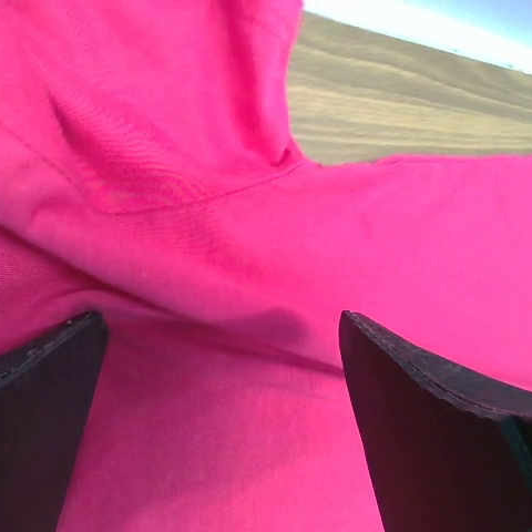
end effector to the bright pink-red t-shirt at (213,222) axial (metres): 0.036
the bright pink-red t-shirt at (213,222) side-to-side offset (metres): 0.003 to the left
